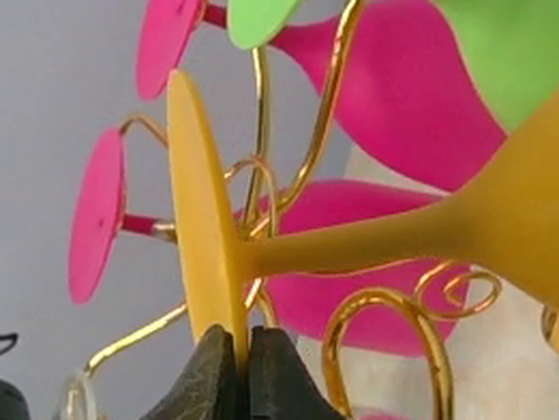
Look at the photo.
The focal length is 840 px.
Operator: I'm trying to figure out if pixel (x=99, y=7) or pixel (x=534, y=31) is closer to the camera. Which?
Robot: Pixel (x=534, y=31).
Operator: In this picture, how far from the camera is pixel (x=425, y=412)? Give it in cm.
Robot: ~68.0 centimeters.
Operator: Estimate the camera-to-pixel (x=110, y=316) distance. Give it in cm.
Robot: ~89.3 centimeters.
